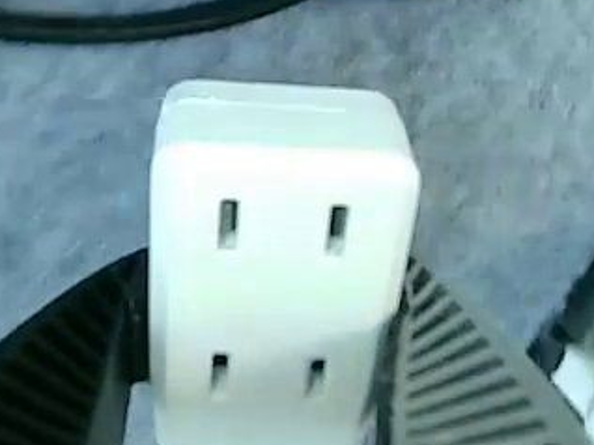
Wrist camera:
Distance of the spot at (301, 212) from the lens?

About 4 in.

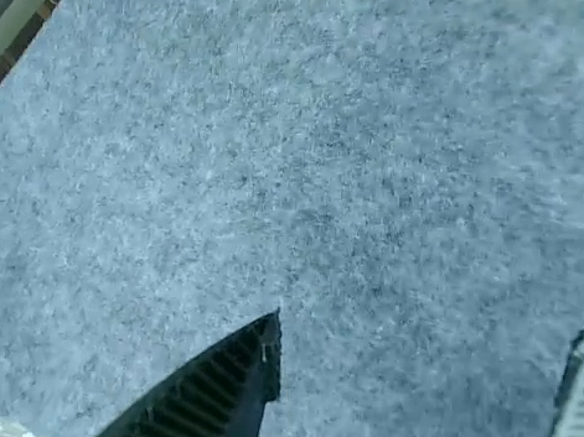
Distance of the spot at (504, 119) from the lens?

About 6 in.

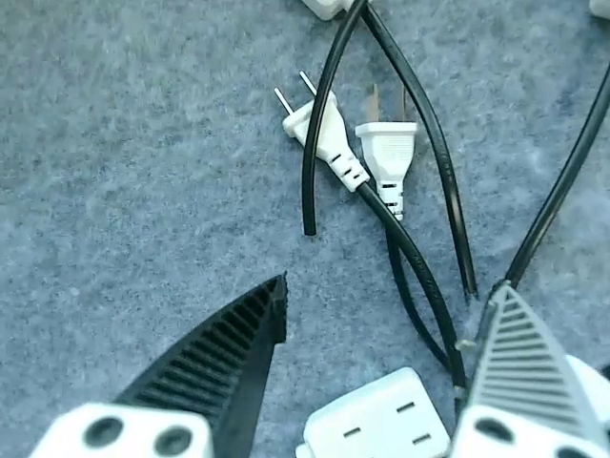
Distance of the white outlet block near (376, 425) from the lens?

About 6 in.

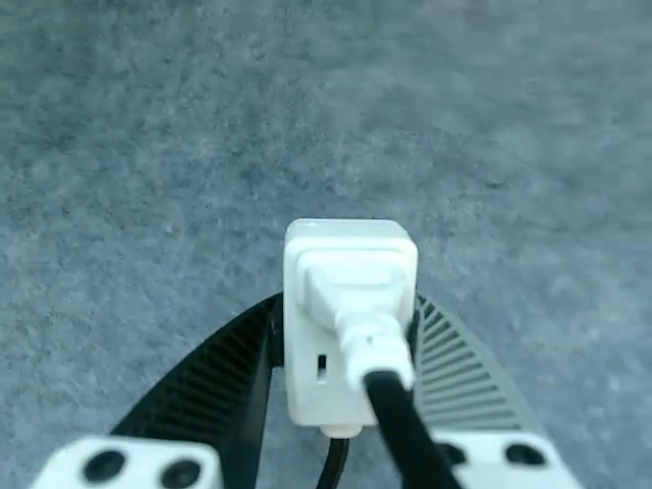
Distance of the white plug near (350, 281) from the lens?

About 4 in.

